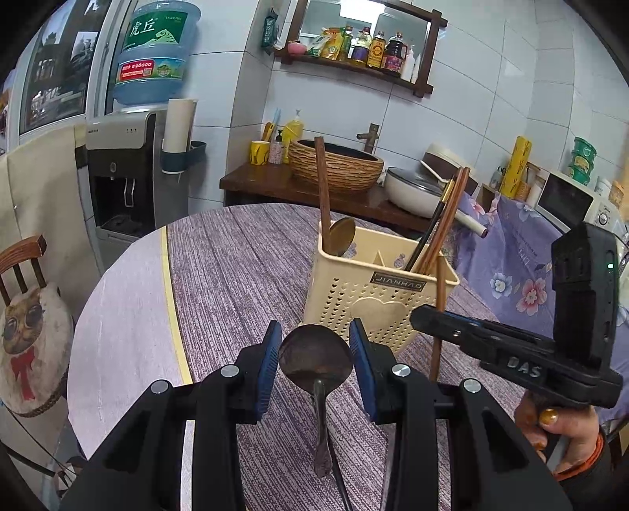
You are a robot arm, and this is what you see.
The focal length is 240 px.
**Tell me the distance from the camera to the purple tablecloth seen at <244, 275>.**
Looks like 37.4cm.

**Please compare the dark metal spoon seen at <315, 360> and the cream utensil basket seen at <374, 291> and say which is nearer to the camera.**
The dark metal spoon sits closer.

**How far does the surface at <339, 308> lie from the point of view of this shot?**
Maybe 22.2cm.

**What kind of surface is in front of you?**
It is a round table covered with a streaky-patterned cloth.

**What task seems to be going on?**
Sorting utensils with hand-held grippers

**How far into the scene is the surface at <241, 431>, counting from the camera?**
About 18.6cm from the camera.

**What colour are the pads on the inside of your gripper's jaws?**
The pads are blue.

